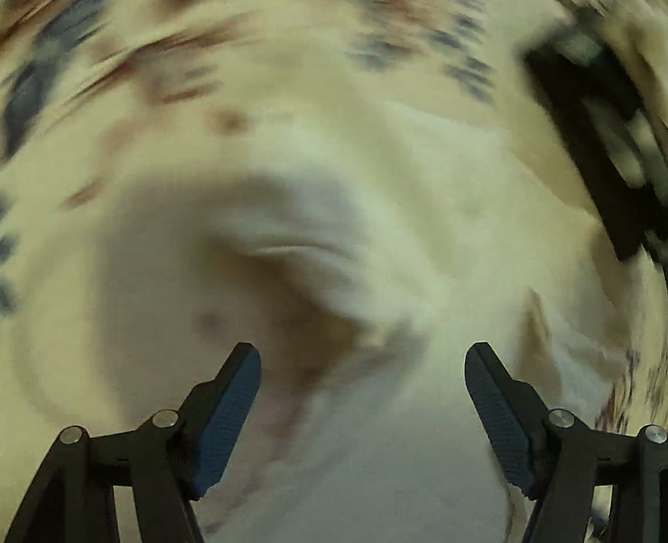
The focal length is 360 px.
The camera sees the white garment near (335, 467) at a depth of 16.4 cm.
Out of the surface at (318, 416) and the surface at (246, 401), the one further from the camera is the surface at (318, 416).
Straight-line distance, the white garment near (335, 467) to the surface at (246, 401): 9.4 cm.
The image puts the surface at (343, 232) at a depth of 18.0 cm.
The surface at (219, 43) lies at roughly 15.4 cm from the camera.
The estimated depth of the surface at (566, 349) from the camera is 27.8 cm.
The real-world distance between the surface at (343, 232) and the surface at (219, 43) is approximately 12.5 cm.
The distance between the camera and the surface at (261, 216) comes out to 16.2 cm.
